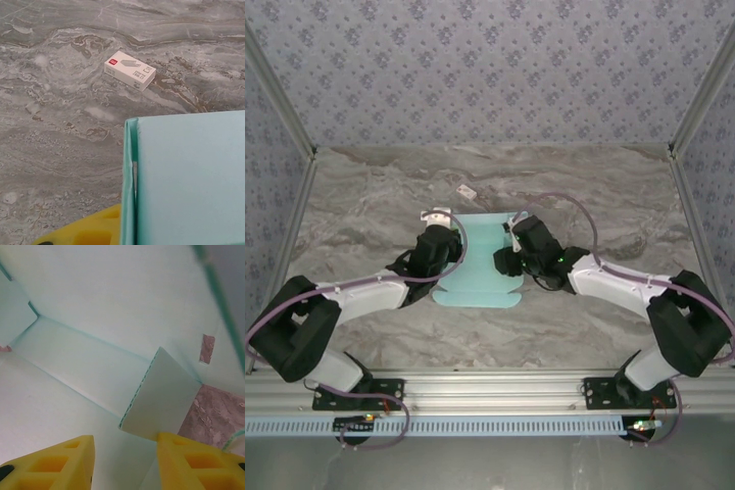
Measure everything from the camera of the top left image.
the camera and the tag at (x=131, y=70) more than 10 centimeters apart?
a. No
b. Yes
b.
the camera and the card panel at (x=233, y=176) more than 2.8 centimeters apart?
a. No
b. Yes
b.
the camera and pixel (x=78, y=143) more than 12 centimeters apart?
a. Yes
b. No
a.
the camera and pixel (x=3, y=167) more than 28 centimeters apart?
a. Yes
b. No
b.
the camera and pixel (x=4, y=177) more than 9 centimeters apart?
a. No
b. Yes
b.
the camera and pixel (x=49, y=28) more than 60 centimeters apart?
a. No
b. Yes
a.
